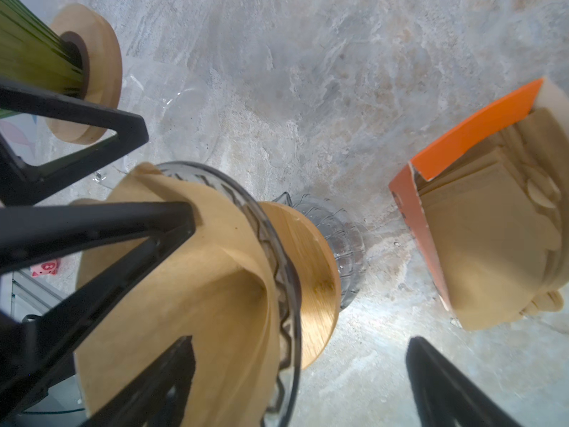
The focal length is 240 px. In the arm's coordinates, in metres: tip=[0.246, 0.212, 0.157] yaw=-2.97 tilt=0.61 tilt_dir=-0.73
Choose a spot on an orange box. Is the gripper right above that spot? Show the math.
Orange box: pixel (541, 94)
Where the gripper would land: (326, 313)
Error right in the image ≈ 0.087 m
Error up in the image ≈ 0.092 m
Image right, in the arm's axes = (cos(yaw), sin(yaw)) = (cos(-2.97), sin(-2.97)) = (-0.985, -0.171)
Image up, in the arm's axes = (-sin(yaw), cos(yaw)) = (0.171, -0.985)
Move = error right × image right + error up × image up = 0.087 × (-0.985, -0.171) + 0.092 × (0.171, -0.985) = (-0.070, -0.105) m
New position = tip + move = (0.246, 0.212) + (-0.070, -0.105) = (0.176, 0.107) m
Length of the move = √((-0.070)² + (-0.105)²) = 0.126 m
Lined up (within 0.02 m)? 0.126 ≥ 0.02, so no
